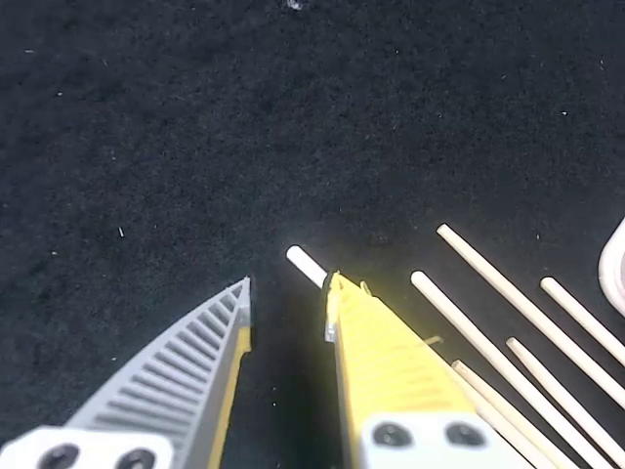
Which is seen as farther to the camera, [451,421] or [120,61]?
[120,61]

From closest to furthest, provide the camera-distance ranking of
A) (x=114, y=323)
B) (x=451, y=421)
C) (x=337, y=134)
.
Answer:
1. (x=451, y=421)
2. (x=114, y=323)
3. (x=337, y=134)

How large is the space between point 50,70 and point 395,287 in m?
0.154

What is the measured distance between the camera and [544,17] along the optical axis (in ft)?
0.680

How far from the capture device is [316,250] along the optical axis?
0.169 meters

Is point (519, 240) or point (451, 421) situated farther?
point (519, 240)

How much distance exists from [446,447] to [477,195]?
130 millimetres

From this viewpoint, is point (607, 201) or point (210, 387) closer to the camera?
point (210, 387)

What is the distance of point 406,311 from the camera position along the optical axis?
0.170 metres

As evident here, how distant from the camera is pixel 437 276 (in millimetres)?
175

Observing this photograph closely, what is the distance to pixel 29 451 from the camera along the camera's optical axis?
0.209 ft

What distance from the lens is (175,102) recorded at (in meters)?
0.172

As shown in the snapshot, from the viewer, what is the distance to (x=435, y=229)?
0.585 feet

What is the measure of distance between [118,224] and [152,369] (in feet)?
0.277

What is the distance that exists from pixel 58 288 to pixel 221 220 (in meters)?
0.060

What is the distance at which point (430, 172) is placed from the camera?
0.600 ft

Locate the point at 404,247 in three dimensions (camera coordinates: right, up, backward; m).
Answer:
(0.041, -0.007, -0.175)

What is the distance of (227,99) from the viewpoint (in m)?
0.176

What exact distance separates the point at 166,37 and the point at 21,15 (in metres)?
0.055

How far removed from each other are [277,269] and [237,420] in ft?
0.177

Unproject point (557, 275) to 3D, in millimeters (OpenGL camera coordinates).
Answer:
(104, -19, -182)

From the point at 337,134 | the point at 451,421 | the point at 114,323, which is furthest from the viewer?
the point at 337,134

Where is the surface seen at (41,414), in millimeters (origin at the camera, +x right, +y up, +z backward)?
(-85, -61, -145)
